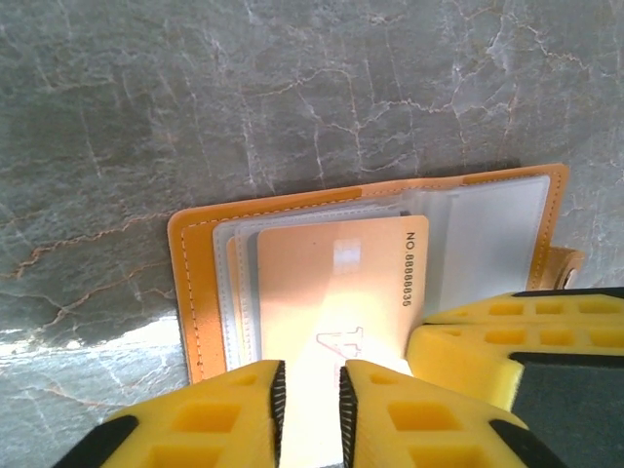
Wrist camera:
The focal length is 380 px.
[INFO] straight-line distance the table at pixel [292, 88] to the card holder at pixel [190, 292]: 0.063 metres.
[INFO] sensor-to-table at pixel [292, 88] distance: 0.104 metres.
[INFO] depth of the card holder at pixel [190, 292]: 0.106 metres.
